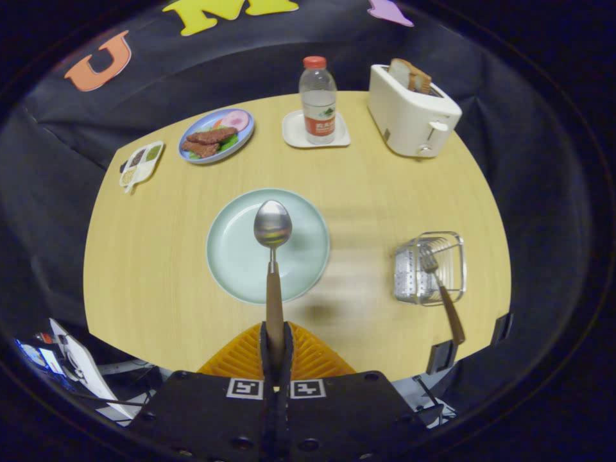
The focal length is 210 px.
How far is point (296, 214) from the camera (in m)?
0.341
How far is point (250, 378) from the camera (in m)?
0.069
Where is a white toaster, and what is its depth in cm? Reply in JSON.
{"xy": [415, 116], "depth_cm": 21.9}
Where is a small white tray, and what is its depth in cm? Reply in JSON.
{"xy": [141, 171], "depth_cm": 44.7}
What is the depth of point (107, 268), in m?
0.394
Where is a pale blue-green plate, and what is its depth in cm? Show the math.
Pixel: (235, 252)
Opposite edges: (206, 246), (329, 246)
Size in the image = 329 - 206 = 123 px
Actual size ~ 20.4 cm
Depth = focal length * actual size / size in the image = 210 * 20.4 / 123 = 34.8 cm
